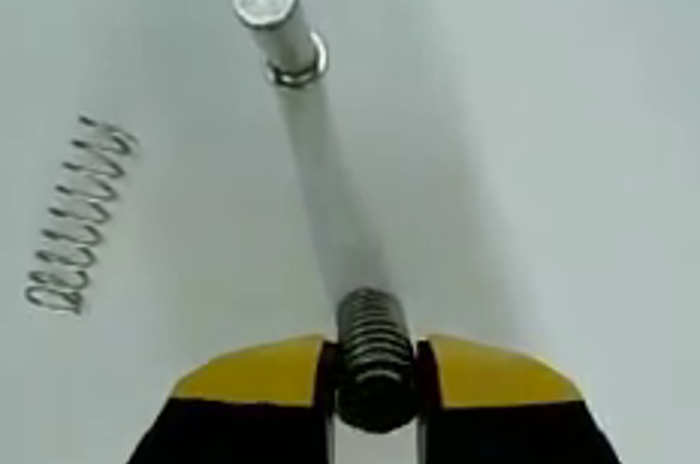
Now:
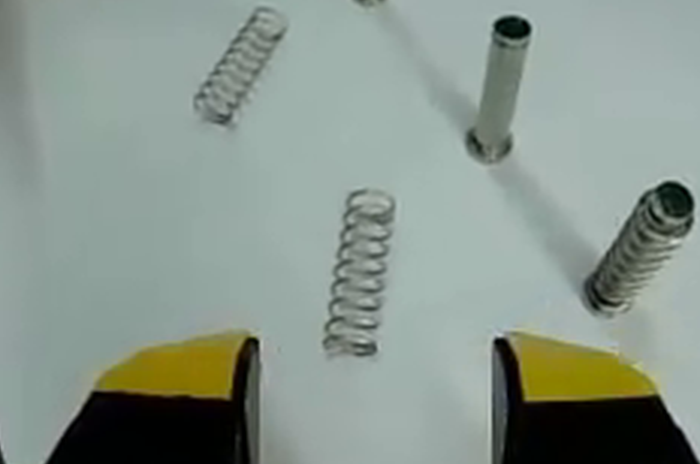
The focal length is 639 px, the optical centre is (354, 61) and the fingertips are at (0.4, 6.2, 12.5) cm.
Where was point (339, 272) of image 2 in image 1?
[56, 201]
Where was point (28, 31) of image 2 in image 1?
out of view
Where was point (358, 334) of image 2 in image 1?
[69, 273]
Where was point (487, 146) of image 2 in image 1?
[283, 70]
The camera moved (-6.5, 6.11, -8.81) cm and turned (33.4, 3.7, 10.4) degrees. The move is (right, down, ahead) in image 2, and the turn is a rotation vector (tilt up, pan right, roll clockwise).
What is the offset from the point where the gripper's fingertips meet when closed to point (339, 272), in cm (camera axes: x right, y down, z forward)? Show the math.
Same point in image 1: (56, 201)
Lens distortion: large, but it mostly cancels out here
With the camera's turn undone = (56, 201) rotated by (-33.4, -3.7, -10.4) degrees = (-57, 836)
Shift in y = 836 − 272 = 564 px
Pixels from centre = 836 − 61 = 775 px
Depth = (focal length × move down − pixels from centre × move ahead) / shift = (639 × 6.11 − 775 × (-8.81)) / 564 = (3904.29 − (-6827.75)) / 564 = 10732.04 / 564 = 19.0 cm
Right of the camera ≈ -0.5 cm
Down from the camera ≈ 6.5 cm
From the fingertips = (right, down, depth) − fingertips = (-0.5, 6.5, 19.0) − (0.4, 6.2, 12.5) = (-0.9, 0.3, 6.5) cm
Between the fingers? no
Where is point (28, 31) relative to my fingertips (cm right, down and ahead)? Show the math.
Same point in image 1: out of view, so can't triangulate
Depth ≈ 27.8 cm
Right of the camera ≈ -15.6 cm
Down from the camera ≈ -1.4 cm
From the fingertips = (right, down, depth) − fingertips = (-15.6, -1.4, 27.8) − (0.4, 6.2, 12.5) = (-16.0, -7.6, 15.3) cm
Between the fingers? no
